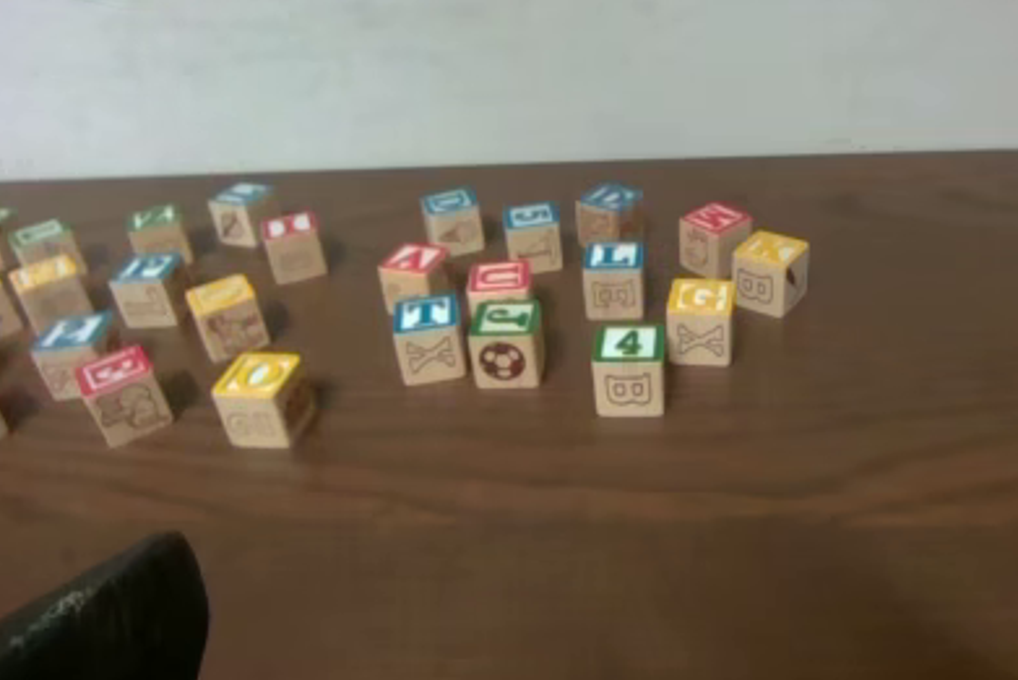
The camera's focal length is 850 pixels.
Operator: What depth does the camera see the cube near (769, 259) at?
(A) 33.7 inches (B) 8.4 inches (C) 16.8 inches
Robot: C
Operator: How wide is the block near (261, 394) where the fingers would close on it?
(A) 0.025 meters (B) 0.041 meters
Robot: B
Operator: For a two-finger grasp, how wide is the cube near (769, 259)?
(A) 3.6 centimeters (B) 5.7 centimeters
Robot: A
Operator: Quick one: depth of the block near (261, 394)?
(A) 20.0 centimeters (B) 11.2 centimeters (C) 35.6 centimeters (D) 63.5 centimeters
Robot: C
